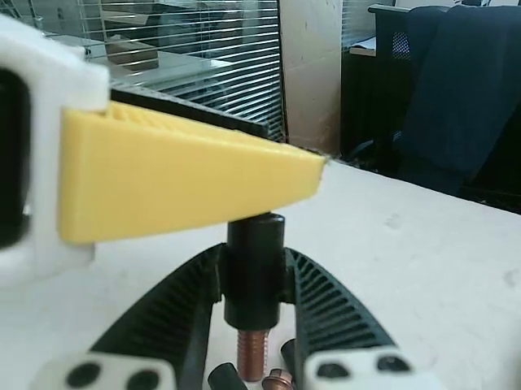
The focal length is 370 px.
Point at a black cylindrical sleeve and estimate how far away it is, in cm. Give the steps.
Location: (254, 280)
Opposite edges: (223, 271), (283, 271)
Size in the image = 283 − 223 = 60 px
Real size ≈ 2.0 cm
Depth = focal length × real size ÷ size in the image = 370 × 2.0 ÷ 60 = 12.3 cm
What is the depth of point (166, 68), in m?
1.085
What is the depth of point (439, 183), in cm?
58.9
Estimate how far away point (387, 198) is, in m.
0.418
